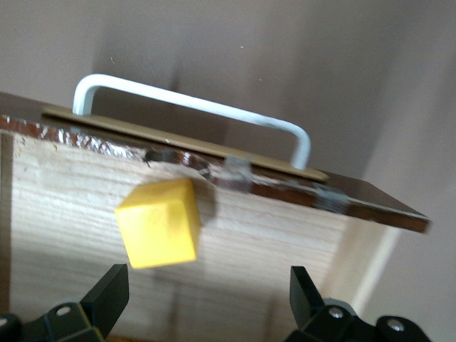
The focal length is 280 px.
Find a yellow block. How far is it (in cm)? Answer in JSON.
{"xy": [157, 216], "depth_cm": 19.1}
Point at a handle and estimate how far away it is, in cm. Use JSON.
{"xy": [87, 85], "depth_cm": 18.4}
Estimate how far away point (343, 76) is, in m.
0.33
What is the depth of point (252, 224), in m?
0.25
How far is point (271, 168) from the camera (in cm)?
19.2
